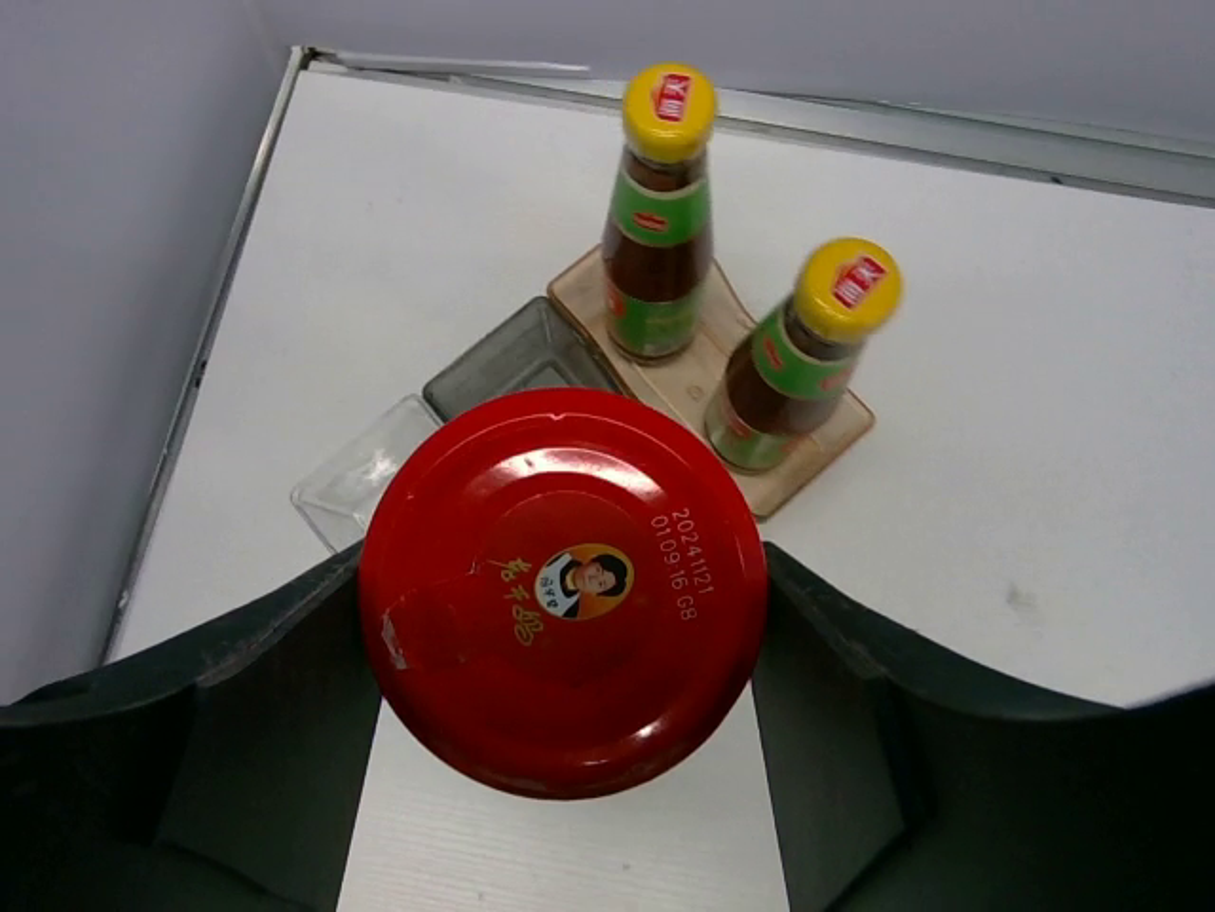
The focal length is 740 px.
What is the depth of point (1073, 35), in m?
0.402
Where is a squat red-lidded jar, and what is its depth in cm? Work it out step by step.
Position in the image: (564, 589)
Endpoints: (562, 390), (562, 797)
Apparent size = 797 − 390 = 407 px
Real size ≈ 6.4 cm
Depth = focal length × real size ÷ apparent size = 740 × 6.4 ÷ 407 = 11.6 cm
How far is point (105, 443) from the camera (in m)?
0.421
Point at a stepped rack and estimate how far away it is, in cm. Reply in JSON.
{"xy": [371, 475], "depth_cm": 39.9}
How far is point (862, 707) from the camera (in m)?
0.081
